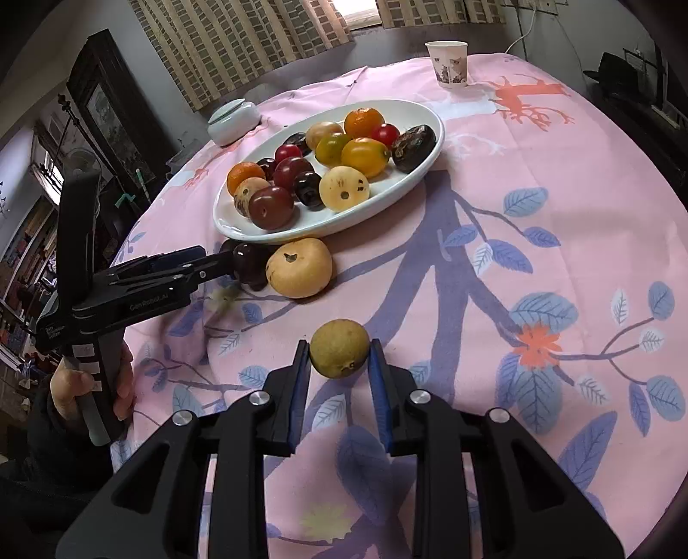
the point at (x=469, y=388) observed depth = 0.111 m
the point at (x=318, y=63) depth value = 0.881 m
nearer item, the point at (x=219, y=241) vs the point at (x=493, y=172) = the point at (x=493, y=172)
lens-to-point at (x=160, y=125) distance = 1.211 m
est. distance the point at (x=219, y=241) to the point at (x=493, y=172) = 0.283 m
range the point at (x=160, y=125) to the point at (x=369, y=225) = 1.854 m
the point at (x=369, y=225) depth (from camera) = 0.202 m
